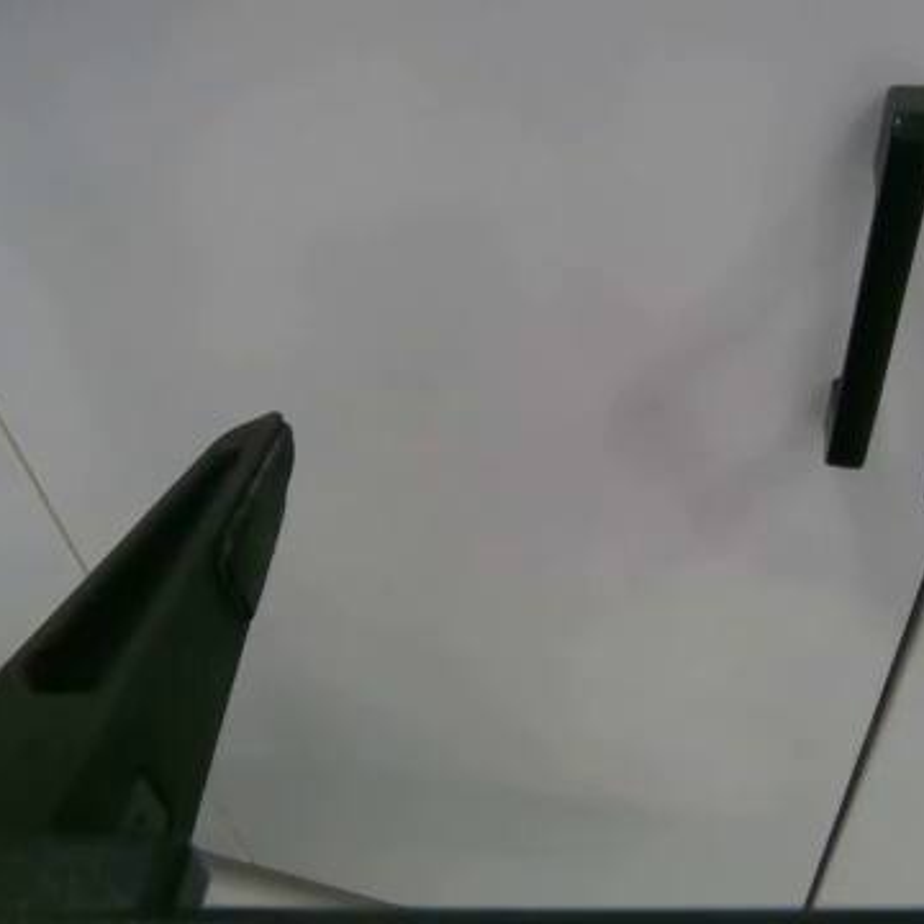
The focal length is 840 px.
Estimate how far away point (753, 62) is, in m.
0.211
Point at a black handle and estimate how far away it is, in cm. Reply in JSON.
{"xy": [912, 116], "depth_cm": 19.6}
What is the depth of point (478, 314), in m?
0.279
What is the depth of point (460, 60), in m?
0.229
